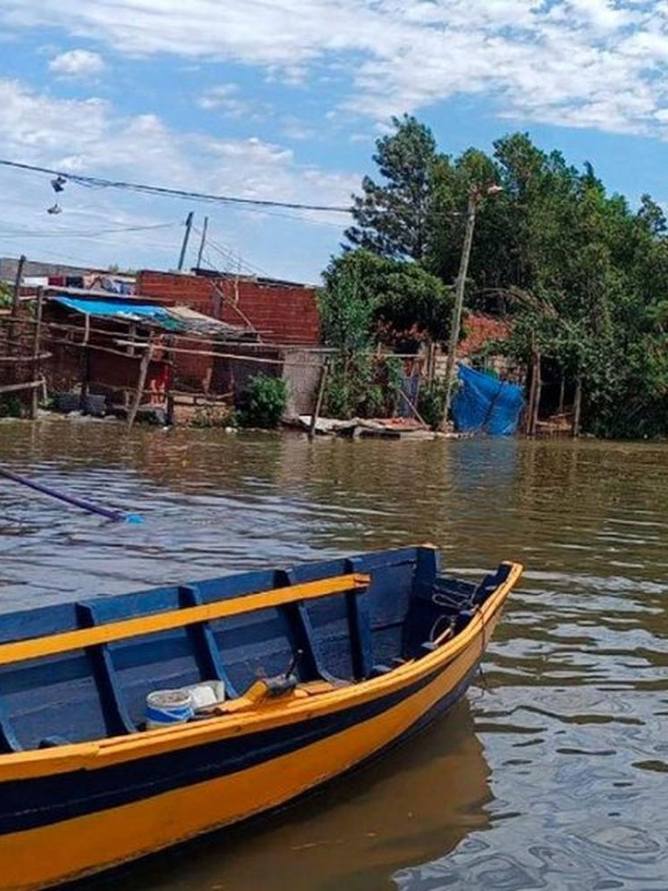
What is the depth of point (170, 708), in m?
5.58
